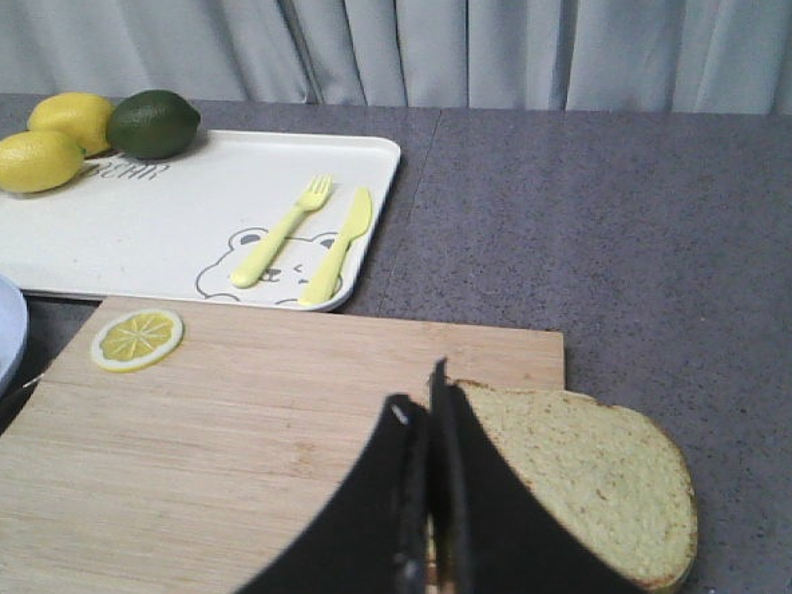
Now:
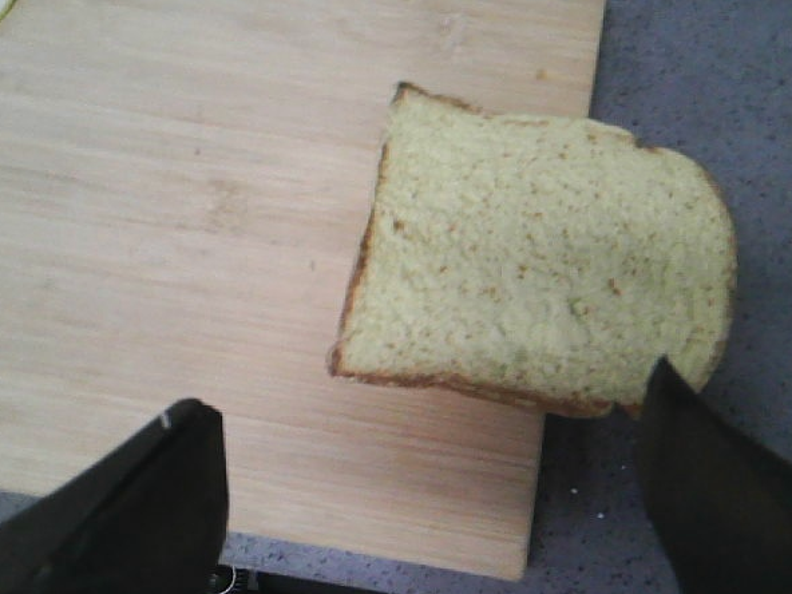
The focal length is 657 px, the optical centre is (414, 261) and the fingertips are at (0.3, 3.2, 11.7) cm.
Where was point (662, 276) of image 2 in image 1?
[636, 486]
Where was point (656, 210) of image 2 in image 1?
[621, 443]
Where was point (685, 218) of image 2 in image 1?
[644, 448]
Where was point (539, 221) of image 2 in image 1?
[537, 450]
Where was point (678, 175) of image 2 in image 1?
[632, 422]
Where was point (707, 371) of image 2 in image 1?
[687, 555]
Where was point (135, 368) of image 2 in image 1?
[220, 576]
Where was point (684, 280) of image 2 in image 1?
[653, 489]
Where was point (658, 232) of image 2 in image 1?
[626, 457]
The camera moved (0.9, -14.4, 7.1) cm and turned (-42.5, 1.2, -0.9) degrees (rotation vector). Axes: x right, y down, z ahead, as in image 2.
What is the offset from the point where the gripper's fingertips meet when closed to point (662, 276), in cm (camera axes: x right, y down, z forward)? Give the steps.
In image 1: (636, 486)
Lens distortion: small
Without the rotation = (636, 486) rotated by (42.5, -1.2, 0.9) degrees = (627, -22)
Disparity in y = -22 - 276 = -298 px
Pixels from centre = -22 - 261 = -283 px
Depth = (focal length · move down - pixels from centre · move ahead) / disparity = (657 · (-14.4) - (-283) · 7.1) / (-298) = (-9460.8 - (-2009.3)) / (-298) = -7451.5 / (-298) = 25.0 cm
Right of the camera = (x - centre x) · depth / focal length = (662 - 414) · 25.0 / 657 = 9.4 cm
Down from the camera = (y - centre y) · depth / focal length = (276 - 261) · 25.0 / 657 = 0.6 cm
From the fingertips = (right, down, depth) - fingertips = (9.4, 0.6, 25.0) - (0.3, 3.2, 11.7) = (9.1, -2.6, 13.3) cm
Between the fingers? no
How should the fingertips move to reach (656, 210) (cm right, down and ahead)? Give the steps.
In image 1: (621, 443)
Lens distortion: small
Without the rotation = (621, 443) rotated by (42.5, -1.2, 0.9) degrees = (622, -70)
Disparity in y = -70 - 210 = -280 px
Pixels from centre = -70 - 261 = -331 px
Depth = (focal length · move down - pixels from centre · move ahead) / disparity = (657 · (-14.4) - (-331) · 7.1) / (-280) = (-9460.8 - (-2350.1)) / (-280) = -7110.7 / (-280) = 25.4 cm
Right of the camera = (x - centre x) · depth / focal length = (656 - 414) · 25.4 / 657 = 9.4 cm
Down from the camera = (y - centre y) · depth / focal length = (210 - 261) · 25.4 / 657 = -2.0 cm
From the fingertips = (right, down, depth) - fingertips = (9.4, -2.0, 25.4) - (0.3, 3.2, 11.7) = (9.1, -5.2, 13.7) cm
Between the fingers? no
